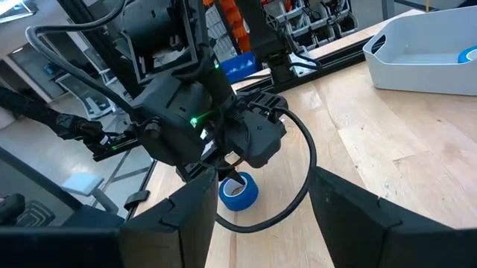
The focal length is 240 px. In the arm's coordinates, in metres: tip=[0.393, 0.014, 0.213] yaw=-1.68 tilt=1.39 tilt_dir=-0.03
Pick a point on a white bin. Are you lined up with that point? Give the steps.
White bin: at (425, 70)
Spot straight below the gripper: below the image
Gap right in the image: about 0.238 m
Gap up in the image: about 0.286 m
Image right, in the arm's axes = (cos(yaw), sin(yaw)) = (cos(-1.68), sin(-1.68)) = (-0.109, -0.994)
Image up, in the arm's axes = (-sin(yaw), cos(yaw)) = (0.994, -0.109)
Move = gap right * image right + gap up * image up = 0.238 * (-0.109, -0.994) + 0.286 * (0.994, -0.109) = (0.258, -0.268) m
Goal = tip + move = (0.393, 0.014) + (0.258, -0.268) = (0.651, -0.254) m
Length of the move = sqrt(0.258^2 + (-0.268)^2) = 0.372 m
Lined up (within 0.02 m)? 0.372 >= 0.02, so no
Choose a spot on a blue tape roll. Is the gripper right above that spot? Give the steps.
Blue tape roll: at (237, 202)
Spot straight below the gripper: below the image
Gap right in the image: about -0.098 m
Gap up in the image: about 0.178 m
Image right, in the arm's axes = (cos(yaw), sin(yaw)) = (cos(-1.68), sin(-1.68)) = (-0.109, -0.994)
Image up, in the arm's axes = (-sin(yaw), cos(yaw)) = (0.994, -0.109)
Move = gap right * image right + gap up * image up = -0.098 * (-0.109, -0.994) + 0.178 * (0.994, -0.109) = (0.188, 0.078) m
Goal = tip + move = (0.393, 0.014) + (0.188, 0.078) = (0.581, 0.092) m
Length of the move = sqrt(0.188^2 + 0.078^2) = 0.204 m
Lined up (within 0.02 m)? 0.204 >= 0.02, so no
